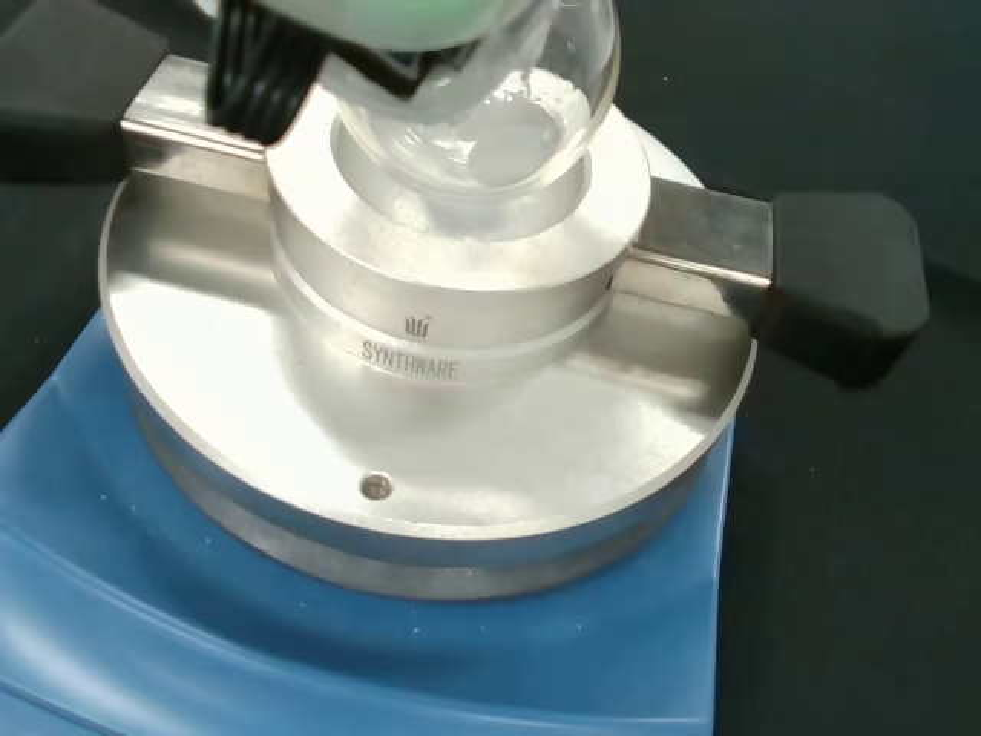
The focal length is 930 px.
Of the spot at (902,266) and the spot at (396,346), the spot at (902,266) is higher.
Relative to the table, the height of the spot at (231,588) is 2.3 inches.
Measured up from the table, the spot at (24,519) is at 2.3 inches.
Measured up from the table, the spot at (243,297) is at 3.5 inches.
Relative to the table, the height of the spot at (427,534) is 3.5 inches.
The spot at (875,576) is 0.0 inches above the table.
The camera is 9.5 inches above the table.
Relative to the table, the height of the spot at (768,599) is 0.0 inches.
